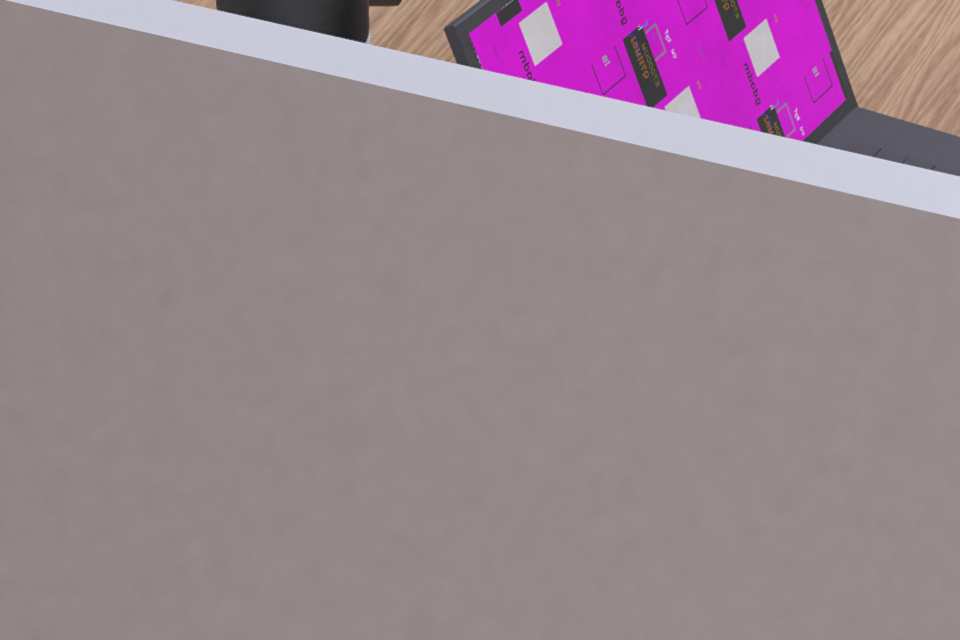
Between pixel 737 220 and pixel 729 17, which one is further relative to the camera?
pixel 729 17

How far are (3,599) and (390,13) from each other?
1.120 meters

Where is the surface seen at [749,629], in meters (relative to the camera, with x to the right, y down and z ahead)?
(0.079, 0.090, 0.877)

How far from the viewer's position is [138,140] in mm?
880

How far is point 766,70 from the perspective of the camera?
187.3cm

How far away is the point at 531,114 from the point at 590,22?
92.7 cm

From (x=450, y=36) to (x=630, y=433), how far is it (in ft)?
2.667

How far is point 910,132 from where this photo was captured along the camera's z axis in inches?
75.77

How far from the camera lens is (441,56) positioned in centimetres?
203.6

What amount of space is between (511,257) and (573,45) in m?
0.892

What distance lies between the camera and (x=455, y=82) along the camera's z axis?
832mm

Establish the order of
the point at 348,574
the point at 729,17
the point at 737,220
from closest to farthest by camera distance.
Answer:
the point at 737,220 → the point at 348,574 → the point at 729,17

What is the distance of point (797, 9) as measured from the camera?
1.905m

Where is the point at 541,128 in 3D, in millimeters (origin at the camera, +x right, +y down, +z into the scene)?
(17, -52, 814)

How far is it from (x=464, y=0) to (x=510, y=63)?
1.425 ft

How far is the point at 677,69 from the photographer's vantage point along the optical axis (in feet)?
5.904

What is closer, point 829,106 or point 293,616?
point 293,616

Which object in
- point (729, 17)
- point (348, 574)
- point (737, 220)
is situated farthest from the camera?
point (729, 17)

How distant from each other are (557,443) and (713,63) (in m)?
0.985

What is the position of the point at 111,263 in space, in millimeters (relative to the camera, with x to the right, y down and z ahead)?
(-112, -17, 910)

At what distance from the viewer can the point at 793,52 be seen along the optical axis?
1898 millimetres

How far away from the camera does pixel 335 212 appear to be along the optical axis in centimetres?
86.2

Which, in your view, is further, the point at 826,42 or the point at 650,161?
the point at 826,42
